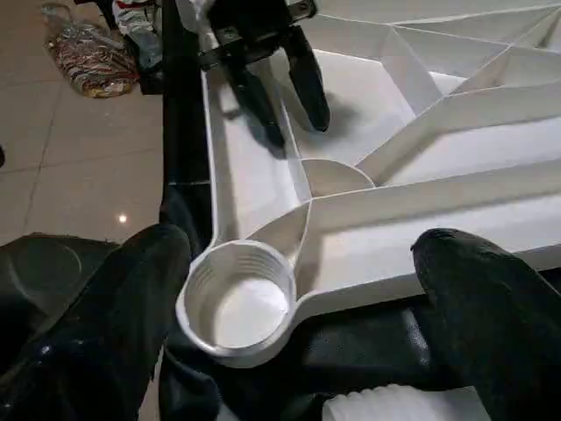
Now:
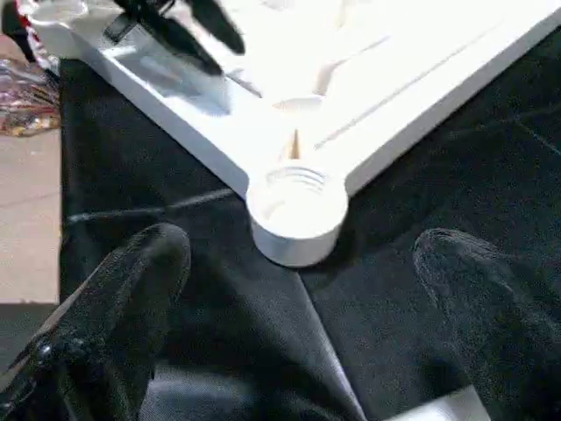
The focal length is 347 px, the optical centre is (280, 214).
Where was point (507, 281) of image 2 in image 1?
on the gripper
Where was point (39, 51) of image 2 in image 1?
[120, 17]
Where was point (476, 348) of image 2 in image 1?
on the gripper
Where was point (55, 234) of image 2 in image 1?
[122, 192]
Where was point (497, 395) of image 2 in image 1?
on the gripper
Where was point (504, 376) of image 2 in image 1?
on the gripper
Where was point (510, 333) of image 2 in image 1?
on the gripper
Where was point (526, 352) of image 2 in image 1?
on the gripper
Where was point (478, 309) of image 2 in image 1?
on the gripper
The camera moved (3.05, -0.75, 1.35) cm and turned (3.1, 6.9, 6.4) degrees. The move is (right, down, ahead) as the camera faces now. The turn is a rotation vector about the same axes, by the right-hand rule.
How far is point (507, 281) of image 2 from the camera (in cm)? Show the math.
Same point in image 1: it moves with the camera, so can't triangulate
Estimated depth ≈ 6.7 cm
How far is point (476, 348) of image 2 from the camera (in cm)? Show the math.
Same point in image 1: it moves with the camera, so can't triangulate
Estimated depth ≈ 7.3 cm
